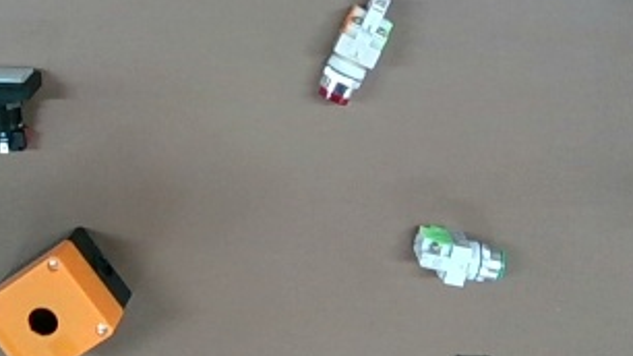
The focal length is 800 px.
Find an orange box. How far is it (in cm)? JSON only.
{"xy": [61, 305], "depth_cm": 56.4}
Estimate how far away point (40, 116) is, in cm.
60.9
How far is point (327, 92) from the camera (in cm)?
56.8
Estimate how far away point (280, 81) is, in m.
0.594
